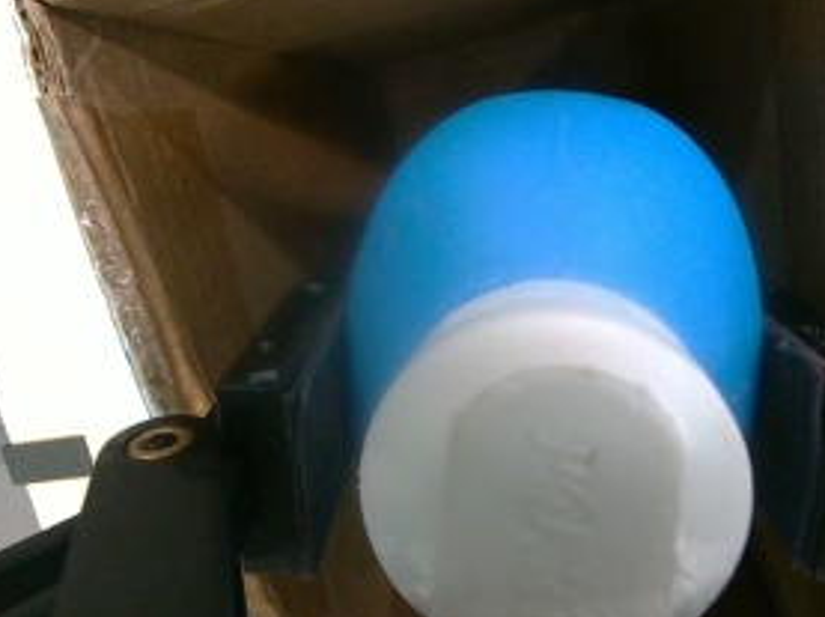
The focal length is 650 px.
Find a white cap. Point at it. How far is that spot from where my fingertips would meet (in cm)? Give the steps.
Where the fingertips would meet: at (526, 318), depth ~ 11.4 cm
White cap: at (555, 469), depth ~ 5.7 cm
Forward = object depth - fingertip depth = 5.7 - 11.4 = -5.7 cm
Right of the fingertips ~ -0.2 cm
Down from the fingertips ~ 1.0 cm
Straight-line distance = sqrt(forward**2 + right**2 + down**2) = sqrt((-5.7)**2 + (-0.2)**2 + 1.0**2) = 5.8 cm
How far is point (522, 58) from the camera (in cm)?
22.7
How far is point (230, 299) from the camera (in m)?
0.11
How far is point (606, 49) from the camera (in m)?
0.22
